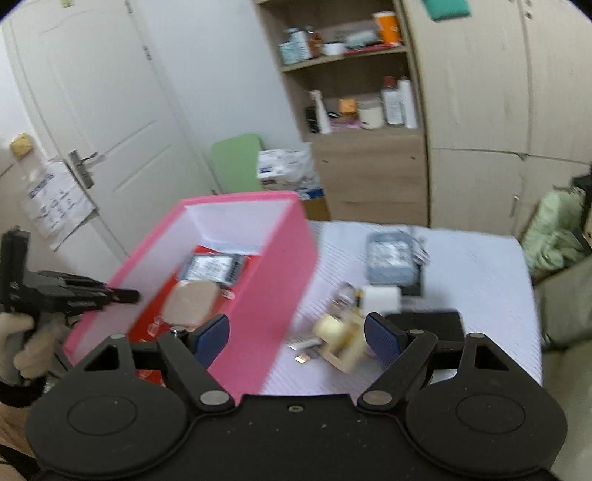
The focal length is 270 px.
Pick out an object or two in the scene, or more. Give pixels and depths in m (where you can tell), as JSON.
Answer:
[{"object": "black case", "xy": [426, 324]}, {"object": "cream clip", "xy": [342, 339], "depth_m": 0.260}]

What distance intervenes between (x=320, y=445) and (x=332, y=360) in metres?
0.227

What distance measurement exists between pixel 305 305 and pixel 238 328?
12.6 cm

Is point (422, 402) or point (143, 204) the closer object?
point (422, 402)

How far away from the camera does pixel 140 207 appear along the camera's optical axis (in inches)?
52.95

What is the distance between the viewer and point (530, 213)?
823 mm

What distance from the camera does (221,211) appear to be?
40.4 cm

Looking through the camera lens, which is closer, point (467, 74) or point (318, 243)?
point (318, 243)

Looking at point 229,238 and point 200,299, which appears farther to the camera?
point 229,238

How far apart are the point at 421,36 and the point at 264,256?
864 millimetres

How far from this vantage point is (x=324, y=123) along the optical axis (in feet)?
3.474

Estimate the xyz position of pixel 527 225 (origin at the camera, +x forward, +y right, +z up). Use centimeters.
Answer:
(86.3, 99.0, 13.2)

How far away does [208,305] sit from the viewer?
33.4 centimetres

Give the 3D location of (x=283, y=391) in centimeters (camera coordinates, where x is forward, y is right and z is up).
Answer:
(27.1, -1.2, -14.4)

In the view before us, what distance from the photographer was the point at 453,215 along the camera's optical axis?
102.2 centimetres

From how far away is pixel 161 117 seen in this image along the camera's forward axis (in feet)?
4.579

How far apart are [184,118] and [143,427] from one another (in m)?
1.914

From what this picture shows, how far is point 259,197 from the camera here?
0.355 m
